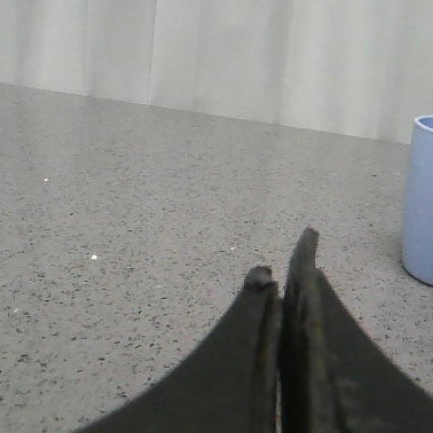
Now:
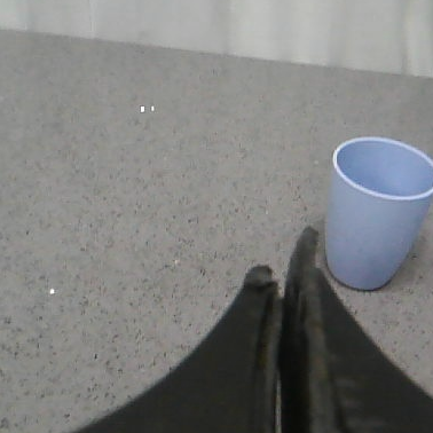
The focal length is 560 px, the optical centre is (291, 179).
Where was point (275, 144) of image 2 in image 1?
[332, 181]
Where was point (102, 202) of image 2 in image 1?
[153, 201]
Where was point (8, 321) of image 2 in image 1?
[43, 275]
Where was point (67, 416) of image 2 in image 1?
[102, 359]
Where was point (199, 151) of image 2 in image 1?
[254, 178]
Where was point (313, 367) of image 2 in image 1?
on the gripper
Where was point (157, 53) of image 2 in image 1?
[210, 118]
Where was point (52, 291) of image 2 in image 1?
[94, 257]
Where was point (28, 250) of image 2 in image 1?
[71, 226]
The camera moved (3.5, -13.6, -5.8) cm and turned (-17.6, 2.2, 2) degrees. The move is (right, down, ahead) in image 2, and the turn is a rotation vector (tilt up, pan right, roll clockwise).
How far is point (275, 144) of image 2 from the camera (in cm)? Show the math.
Same point in image 1: (332, 181)
Lens distortion: small
With the camera's turn undone = (332, 181) rotated by (17.6, -2.2, -2) degrees = (309, 3)
Parallax in y = 3 − 144 = -141 px
Pixels from centre = 3 − 179 = -176 px
Depth = (focal length × move down − pixels from centre × move ahead) ÷ parallax = (560 × (-13.6) − (-176) × (-5.8)) ÷ (-141) = (-7616 − 1020.8) ÷ (-141) = -8636.8 ÷ (-141) = 61.3 cm
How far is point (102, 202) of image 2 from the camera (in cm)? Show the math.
Same point in image 1: (153, 201)
Lens distortion: small
With the camera's turn undone = (153, 201) rotated by (17.6, -2.2, -2) degrees = (122, 30)
Parallax in y = 30 − 202 = -172 px
Pixels from centre = 30 − 179 = -149 px
Depth = (focal length × move down − pixels from centre × move ahead) ÷ parallax = (560 × (-13.6) − (-149) × (-5.8)) ÷ (-172) = (-7616 − 864.2) ÷ (-172) = -8480.2 ÷ (-172) = 49.3 cm
